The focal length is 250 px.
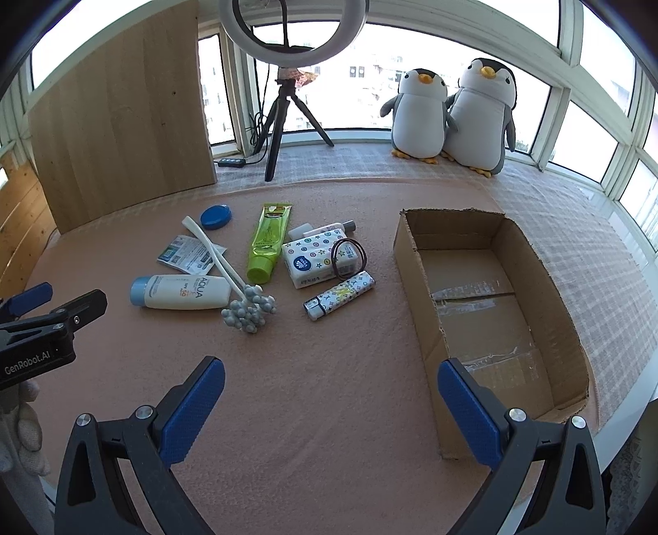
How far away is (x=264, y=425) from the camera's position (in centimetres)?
19.8

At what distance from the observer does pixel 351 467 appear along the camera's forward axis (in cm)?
17.6

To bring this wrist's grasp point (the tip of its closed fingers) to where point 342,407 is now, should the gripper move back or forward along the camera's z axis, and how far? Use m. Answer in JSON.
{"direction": "forward", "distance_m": 0.080}

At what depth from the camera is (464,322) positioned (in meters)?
0.252

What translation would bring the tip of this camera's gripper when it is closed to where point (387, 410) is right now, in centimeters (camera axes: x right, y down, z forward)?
(5.1, 7.7, 7.7)

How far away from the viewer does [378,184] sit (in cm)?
41.6

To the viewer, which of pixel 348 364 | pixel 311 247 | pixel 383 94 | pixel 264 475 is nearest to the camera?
pixel 264 475

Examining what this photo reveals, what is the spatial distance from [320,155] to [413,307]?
0.398 metres

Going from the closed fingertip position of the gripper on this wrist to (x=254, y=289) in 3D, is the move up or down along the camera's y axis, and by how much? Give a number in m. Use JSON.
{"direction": "up", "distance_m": 0.033}

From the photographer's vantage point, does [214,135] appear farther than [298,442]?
Yes

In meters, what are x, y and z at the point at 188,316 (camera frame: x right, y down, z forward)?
(-0.166, 0.036, 0.263)

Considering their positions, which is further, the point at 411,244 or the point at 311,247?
the point at 311,247

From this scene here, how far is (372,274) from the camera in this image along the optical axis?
29.7cm

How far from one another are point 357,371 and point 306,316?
0.079 meters

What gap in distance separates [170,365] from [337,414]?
0.602 ft

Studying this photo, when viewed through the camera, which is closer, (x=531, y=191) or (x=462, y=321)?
(x=462, y=321)

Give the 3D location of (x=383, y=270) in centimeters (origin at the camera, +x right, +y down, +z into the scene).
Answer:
(6.4, -1.7, 30.0)

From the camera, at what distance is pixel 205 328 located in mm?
255

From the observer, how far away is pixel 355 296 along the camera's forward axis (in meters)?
0.274

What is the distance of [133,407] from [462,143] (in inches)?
28.64

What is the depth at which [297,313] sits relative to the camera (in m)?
0.267

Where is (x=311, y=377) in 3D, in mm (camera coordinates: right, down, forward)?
(-18, 86, 226)

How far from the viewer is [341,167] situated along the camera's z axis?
0.457 meters

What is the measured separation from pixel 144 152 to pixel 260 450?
53.9 cm

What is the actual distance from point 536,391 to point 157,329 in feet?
1.463

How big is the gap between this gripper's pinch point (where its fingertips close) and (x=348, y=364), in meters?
0.113

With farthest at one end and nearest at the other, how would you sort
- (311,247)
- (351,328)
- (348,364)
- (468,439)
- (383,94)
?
(383,94) → (311,247) → (351,328) → (348,364) → (468,439)
